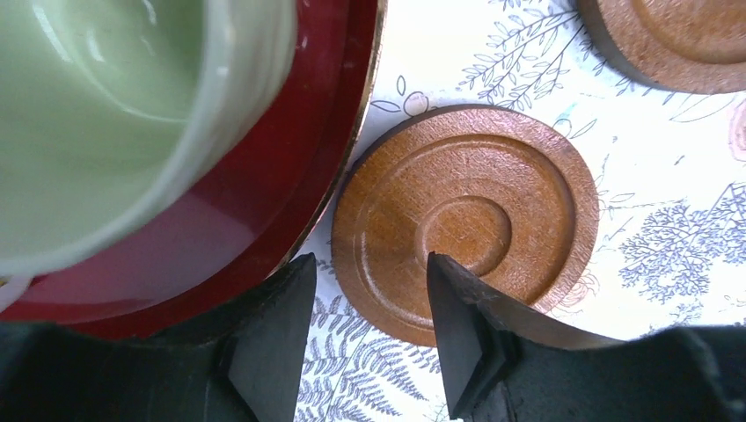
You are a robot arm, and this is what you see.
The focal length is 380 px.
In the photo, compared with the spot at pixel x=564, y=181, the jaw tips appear lower.
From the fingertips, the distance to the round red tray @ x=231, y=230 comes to 0.057 m.
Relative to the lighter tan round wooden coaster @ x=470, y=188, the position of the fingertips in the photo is lower.
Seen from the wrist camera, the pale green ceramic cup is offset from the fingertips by 0.078 m to the left.
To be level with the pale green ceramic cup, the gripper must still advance 0.036 m.
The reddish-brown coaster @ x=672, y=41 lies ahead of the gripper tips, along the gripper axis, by 0.043 m.
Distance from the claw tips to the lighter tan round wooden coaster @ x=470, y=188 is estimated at 0.049 m.
